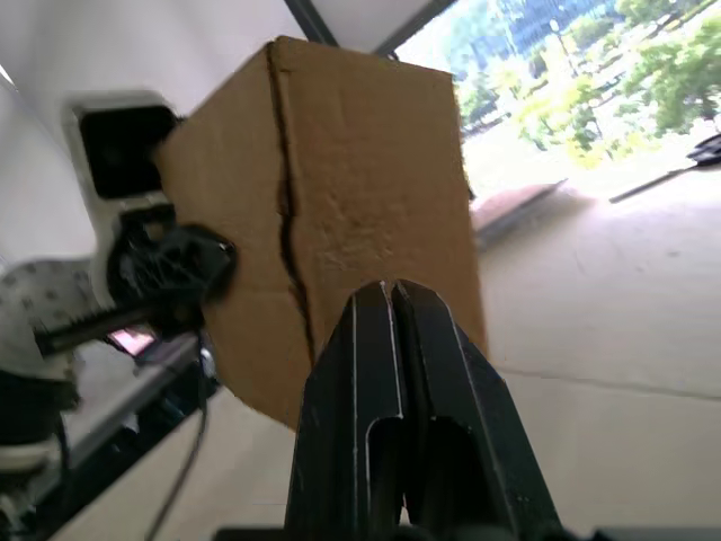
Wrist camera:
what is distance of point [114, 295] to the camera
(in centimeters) 19 cm
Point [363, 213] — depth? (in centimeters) 11 cm
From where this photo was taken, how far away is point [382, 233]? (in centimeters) 12 cm
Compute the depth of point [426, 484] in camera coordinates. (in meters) 0.06 m
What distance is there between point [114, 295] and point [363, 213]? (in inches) 5 in
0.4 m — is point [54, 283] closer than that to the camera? yes
